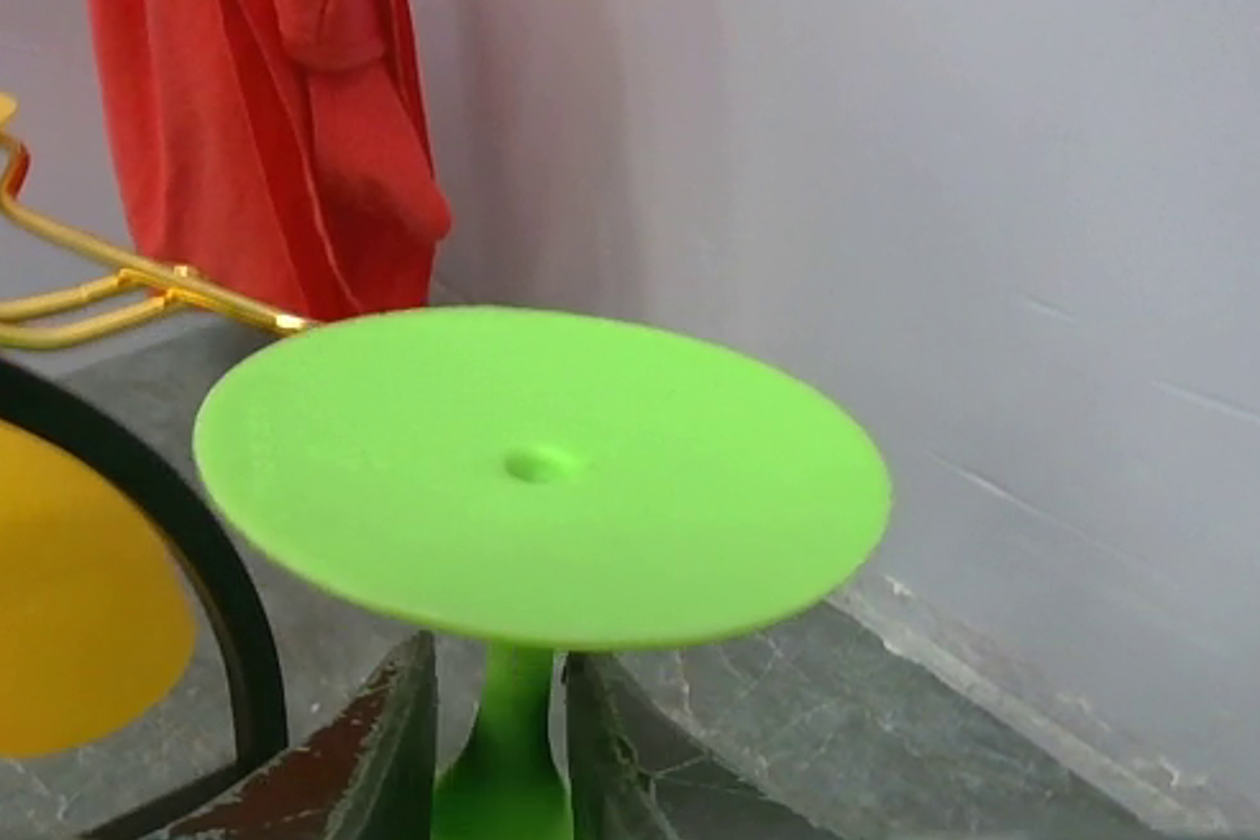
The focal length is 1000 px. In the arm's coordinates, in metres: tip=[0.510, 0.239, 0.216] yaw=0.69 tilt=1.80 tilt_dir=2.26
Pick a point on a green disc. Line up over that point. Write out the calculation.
Green disc: at (559, 480)
Where the gripper would land: (499, 659)
Error right in the picture ≈ 0.008 m
Error up in the picture ≈ -0.017 m, after correcting for the viewing angle (in raw pixels, the point is above the landing spot)
Picture right, in the arm's axes = (cos(yaw), sin(yaw)) = (cos(0.69), sin(0.69)) = (0.771, 0.637)
Picture up, in the arm's axes = (-sin(yaw), cos(yaw)) = (-0.637, 0.771)
Move = error right × picture right + error up × picture up = 0.008 × (0.771, 0.637) + (-0.017) × (-0.637, 0.771) = (0.017, -0.008) m
New position = tip + move = (0.510, 0.239) + (0.017, -0.008) = (0.527, 0.231) m
Distance to move = √(0.017² + (-0.008)²) = 0.019 m
Lined up to begin with (within 0.02 m)? 0.019 < 0.02, so yes
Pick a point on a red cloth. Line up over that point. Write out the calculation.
Red cloth: at (259, 70)
Where the gripper would land: (499, 659)
Error right in the picture ≈ -0.103 m
Error up in the picture ≈ 0.338 m
Picture right, in the arm's axes = (cos(yaw), sin(yaw)) = (cos(0.69), sin(0.69)) = (0.771, 0.637)
Picture up, in the arm's axes = (-sin(yaw), cos(yaw)) = (-0.637, 0.771)
Move = error right × picture right + error up × picture up = -0.103 × (0.771, 0.637) + 0.338 × (-0.637, 0.771) = (-0.295, 0.195) m
New position = tip + move = (0.510, 0.239) + (-0.295, 0.195) = (0.215, 0.434) m
Distance to move = √((-0.295)² + 0.195²) = 0.354 m
Lined up to begin with (within 0.02 m)? 0.354 ≥ 0.02, so no
